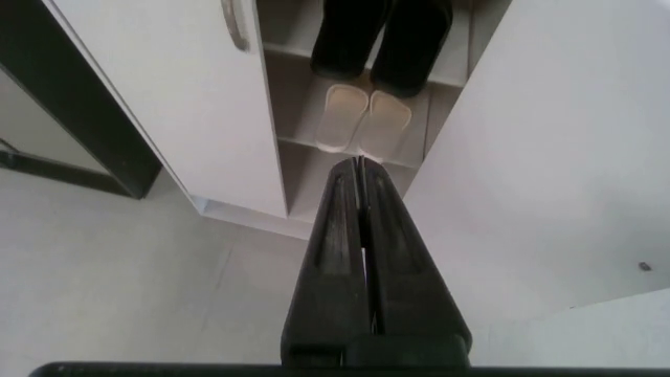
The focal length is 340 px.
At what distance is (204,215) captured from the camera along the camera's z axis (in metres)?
0.998

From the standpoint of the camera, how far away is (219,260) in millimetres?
939

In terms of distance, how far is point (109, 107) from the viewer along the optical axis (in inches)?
31.95

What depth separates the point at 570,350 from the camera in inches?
31.17

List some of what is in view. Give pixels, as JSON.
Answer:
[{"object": "open door", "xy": [543, 147]}]

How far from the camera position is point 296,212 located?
0.852 meters

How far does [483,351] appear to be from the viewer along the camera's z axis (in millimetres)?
790
